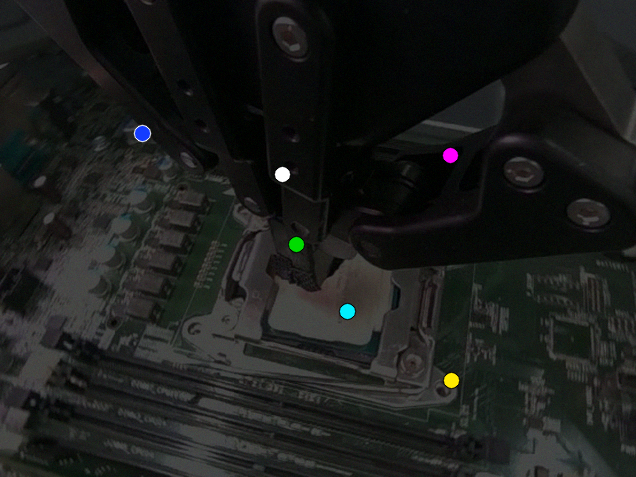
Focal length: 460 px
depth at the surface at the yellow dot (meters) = 0.160
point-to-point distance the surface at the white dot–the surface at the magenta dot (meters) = 0.037
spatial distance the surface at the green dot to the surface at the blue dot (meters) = 0.127
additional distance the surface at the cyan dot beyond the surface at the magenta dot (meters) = 0.068
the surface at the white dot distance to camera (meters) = 0.096
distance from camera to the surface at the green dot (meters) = 0.139
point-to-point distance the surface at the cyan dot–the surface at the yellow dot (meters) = 0.044
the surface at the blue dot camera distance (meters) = 0.224
